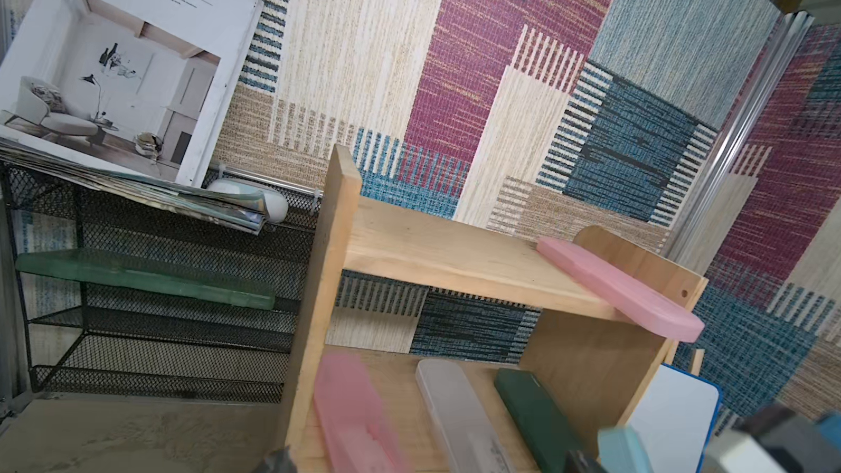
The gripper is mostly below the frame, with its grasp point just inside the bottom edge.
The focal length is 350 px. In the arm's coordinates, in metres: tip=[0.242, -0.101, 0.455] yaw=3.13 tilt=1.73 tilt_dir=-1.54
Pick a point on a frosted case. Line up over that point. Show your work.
Frosted case: at (468, 437)
Spot straight below the gripper: below the picture
Offset right in the picture ≈ 0.108 m
Offset up in the picture ≈ 0.266 m
Picture right, in the arm's axes = (cos(yaw), sin(yaw)) = (cos(3.13), sin(3.13)) = (-1.000, 0.012)
Picture up, in the arm's axes = (-sin(yaw), cos(yaw)) = (-0.012, -1.000)
Move = offset right × picture right + offset up × picture up = 0.108 × (-1.000, 0.012) + 0.266 × (-0.012, -1.000) = (-0.111, -0.265) m
New position = tip + move = (0.242, -0.101) + (-0.111, -0.265) = (0.131, -0.366) m
Distance to move = √((-0.111)² + (-0.265)²) = 0.287 m
Already lined up (within 0.02 m)? 0.287 ≥ 0.02, so no
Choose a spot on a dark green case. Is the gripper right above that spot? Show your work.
Dark green case: at (531, 426)
Spot straight below the gripper: below the picture
Offset right in the picture ≈ 0.199 m
Offset up in the picture ≈ 0.311 m
Picture right, in the arm's axes = (cos(yaw), sin(yaw)) = (cos(3.13), sin(3.13)) = (-1.000, 0.012)
Picture up, in the arm's axes = (-sin(yaw), cos(yaw)) = (-0.012, -1.000)
Move = offset right × picture right + offset up × picture up = 0.199 × (-1.000, 0.012) + 0.311 × (-0.012, -1.000) = (-0.203, -0.309) m
New position = tip + move = (0.242, -0.101) + (-0.203, -0.309) = (0.039, -0.410) m
Distance to move = √((-0.203)² + (-0.309)²) = 0.370 m
Lined up (within 0.02 m)? 0.370 ≥ 0.02, so no
